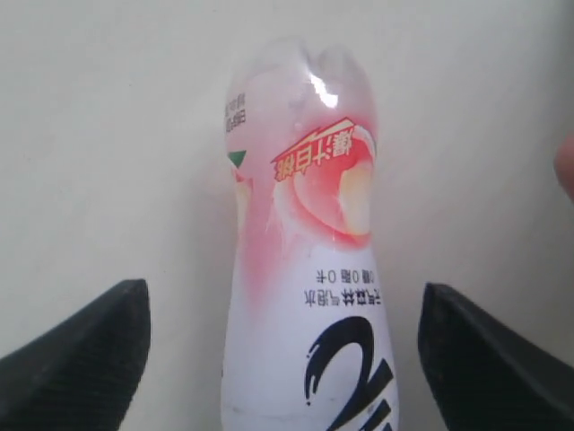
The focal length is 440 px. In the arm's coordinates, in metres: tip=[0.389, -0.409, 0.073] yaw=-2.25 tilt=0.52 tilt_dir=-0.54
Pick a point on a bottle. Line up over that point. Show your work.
Bottle: at (309, 365)
Spot straight below the gripper: (297, 304)
Error right in the image ≈ 0.004 m
Error up in the image ≈ -0.019 m
Image right, in the arm's axes = (cos(yaw), sin(yaw)) = (cos(-2.25), sin(-2.25)) = (-0.628, -0.778)
Image up, in the arm's axes = (-sin(yaw), cos(yaw)) = (0.778, -0.628)
Move = error right × image right + error up × image up = 0.004 × (-0.628, -0.778) + (-0.019) × (0.778, -0.628) = (-0.017, 0.009) m
Target = tip + move = (0.389, -0.409) + (-0.017, 0.009) = (0.372, -0.400) m
Length of the move = √((-0.017)² + 0.009²) = 0.019 m
Already lined up (within 0.02 m)? 0.019 < 0.02, so yes
